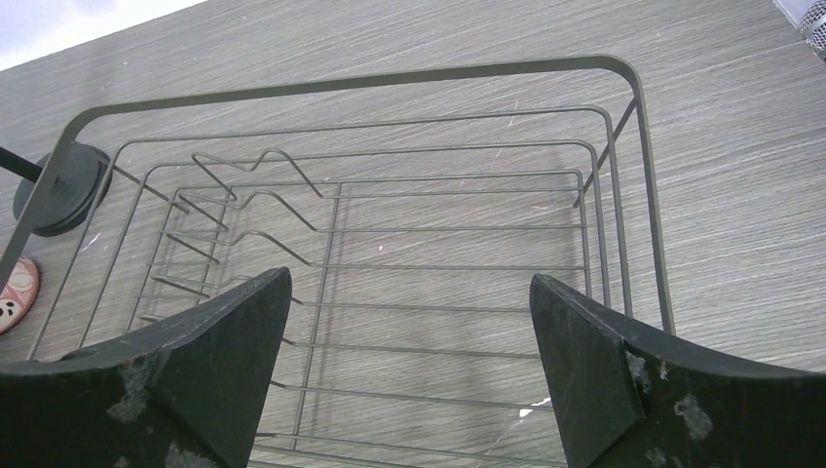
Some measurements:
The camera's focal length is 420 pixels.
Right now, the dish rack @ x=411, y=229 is 19 cm from the gripper tips.
